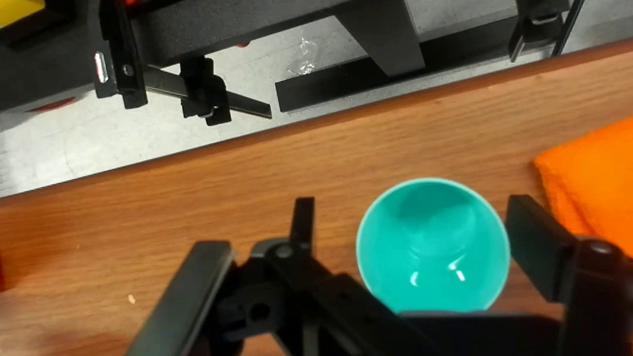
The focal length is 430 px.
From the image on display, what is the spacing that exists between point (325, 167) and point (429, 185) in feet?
0.29

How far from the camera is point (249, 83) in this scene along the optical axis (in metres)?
1.05

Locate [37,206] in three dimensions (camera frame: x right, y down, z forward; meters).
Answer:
(-0.179, 0.018, 0.288)

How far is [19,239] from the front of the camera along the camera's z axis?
29.4 cm

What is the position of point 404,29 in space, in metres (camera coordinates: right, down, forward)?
(0.128, -0.214, 0.611)

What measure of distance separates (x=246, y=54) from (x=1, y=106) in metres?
0.73

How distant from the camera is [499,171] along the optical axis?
0.22 metres

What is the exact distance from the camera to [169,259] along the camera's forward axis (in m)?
0.27

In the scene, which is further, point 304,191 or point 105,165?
point 105,165

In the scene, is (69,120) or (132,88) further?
(69,120)

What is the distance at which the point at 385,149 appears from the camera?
23.1cm

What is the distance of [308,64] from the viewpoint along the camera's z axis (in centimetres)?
100.2

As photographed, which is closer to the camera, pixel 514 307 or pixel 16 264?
pixel 514 307

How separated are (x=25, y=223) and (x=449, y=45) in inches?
32.69

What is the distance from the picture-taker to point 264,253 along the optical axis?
0.400 feet

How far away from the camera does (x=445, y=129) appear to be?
0.22m

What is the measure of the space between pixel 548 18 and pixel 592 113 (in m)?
0.12

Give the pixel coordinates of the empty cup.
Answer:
(431, 247)
